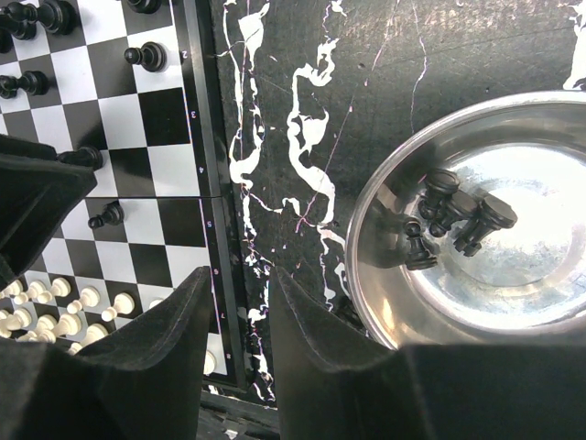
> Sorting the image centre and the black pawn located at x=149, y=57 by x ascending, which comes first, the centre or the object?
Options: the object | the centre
the object
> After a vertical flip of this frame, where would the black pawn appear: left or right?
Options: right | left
left
